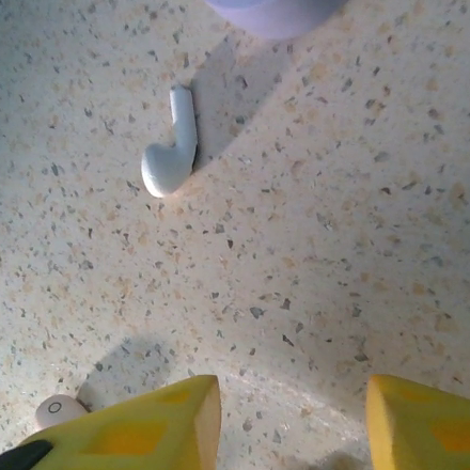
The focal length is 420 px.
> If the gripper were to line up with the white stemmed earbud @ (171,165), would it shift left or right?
left
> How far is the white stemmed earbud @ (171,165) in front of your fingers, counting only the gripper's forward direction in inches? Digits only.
1.9
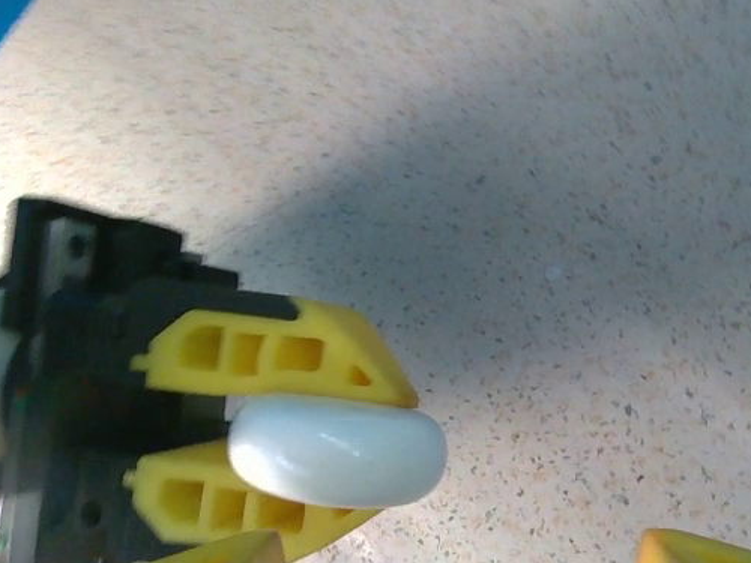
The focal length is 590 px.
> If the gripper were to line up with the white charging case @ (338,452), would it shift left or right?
left
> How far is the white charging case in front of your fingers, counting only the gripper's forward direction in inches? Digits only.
1.3
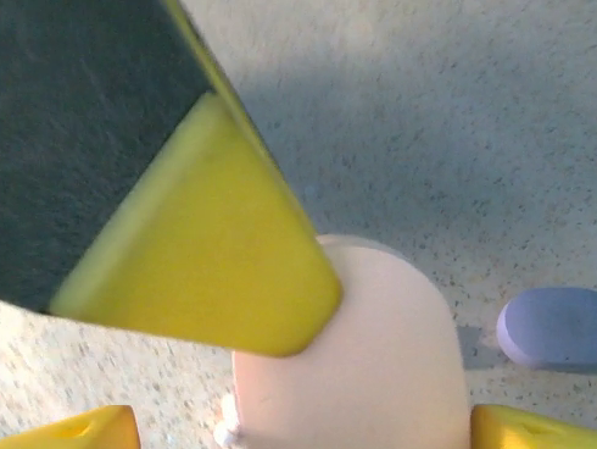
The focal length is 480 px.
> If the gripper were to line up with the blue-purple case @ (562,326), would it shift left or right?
right
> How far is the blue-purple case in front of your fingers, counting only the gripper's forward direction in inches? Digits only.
5.0
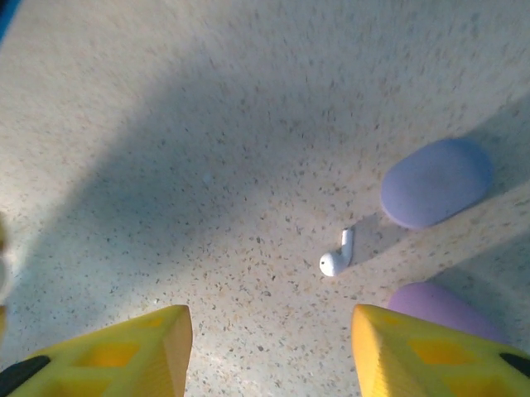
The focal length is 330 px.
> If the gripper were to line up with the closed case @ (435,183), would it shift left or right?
right
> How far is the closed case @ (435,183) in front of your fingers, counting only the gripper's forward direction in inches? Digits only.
3.7
